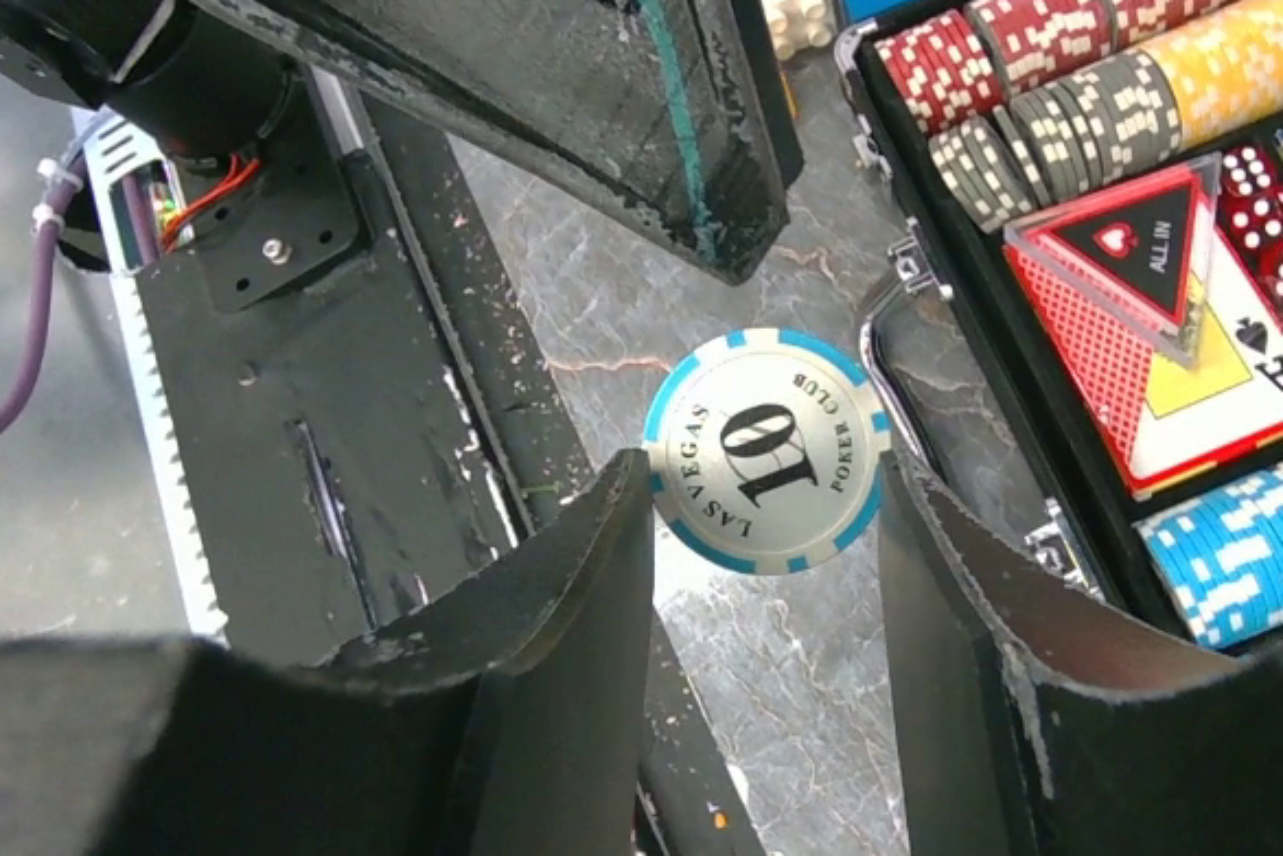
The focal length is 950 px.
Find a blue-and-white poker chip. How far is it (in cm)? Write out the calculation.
Pixel: (767, 438)
Opposite edges: (767, 329), (767, 574)
Span in pixels = 574 - 329 = 245 px
Real span ≈ 4.0 cm
Distance = focal length · real span / span in pixels = 950 · 4.0 / 245 = 15.5 cm
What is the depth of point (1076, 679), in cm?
6.3
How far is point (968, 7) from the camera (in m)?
0.331
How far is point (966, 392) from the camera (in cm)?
32.7
